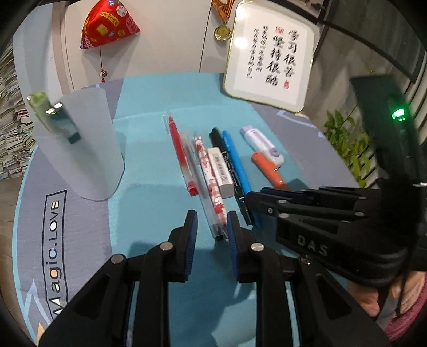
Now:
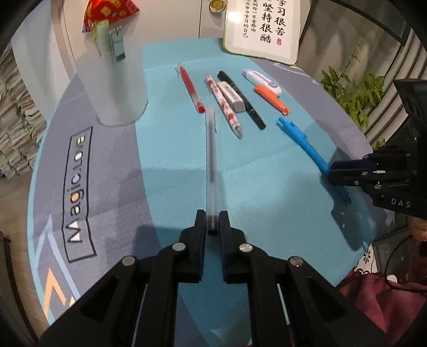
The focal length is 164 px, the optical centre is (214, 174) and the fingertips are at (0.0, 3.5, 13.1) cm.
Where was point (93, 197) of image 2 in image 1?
[71, 281]
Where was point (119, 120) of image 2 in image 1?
[91, 195]
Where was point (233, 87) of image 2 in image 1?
[224, 159]
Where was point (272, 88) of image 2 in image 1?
[272, 158]
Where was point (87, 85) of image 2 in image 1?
[50, 157]
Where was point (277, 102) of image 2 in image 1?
[275, 176]
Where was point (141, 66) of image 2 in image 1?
[111, 133]
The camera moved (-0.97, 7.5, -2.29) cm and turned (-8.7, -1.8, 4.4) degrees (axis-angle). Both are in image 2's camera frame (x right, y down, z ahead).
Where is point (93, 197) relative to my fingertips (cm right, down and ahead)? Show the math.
Same point in image 1: (71, 281)
Lens distortion: too large to triangulate
Depth ≈ 12.4 cm
Right of the camera ≈ -11.5 cm
Down from the camera ≈ 2.3 cm
From the fingertips = (right, down, depth) − fingertips = (-11.5, 2.3, 12.4) − (0.0, 3.5, 13.1) = (-11.5, -1.2, -0.7) cm
Would the fingertips close on that exact spot? no
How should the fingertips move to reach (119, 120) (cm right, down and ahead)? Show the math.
Same point in image 1: (91, 195)
Lens distortion: too large to triangulate
Depth ≈ 16.3 cm
Right of the camera ≈ -11.3 cm
Down from the camera ≈ -6.4 cm
From the fingertips = (right, down, depth) − fingertips = (-11.3, -6.4, 16.3) − (0.0, 3.5, 13.1) = (-11.3, -9.9, 3.2) cm
Would the fingertips close on that exact spot? no
